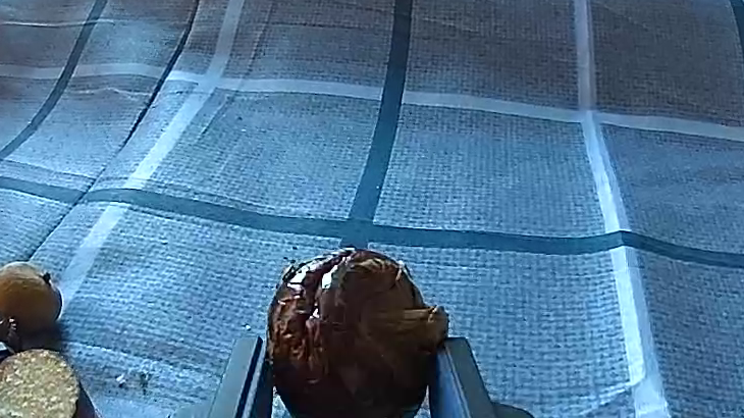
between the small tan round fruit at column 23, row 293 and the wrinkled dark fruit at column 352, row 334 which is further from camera The small tan round fruit.
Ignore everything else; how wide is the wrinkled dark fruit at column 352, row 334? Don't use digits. Thirty-three millimetres.
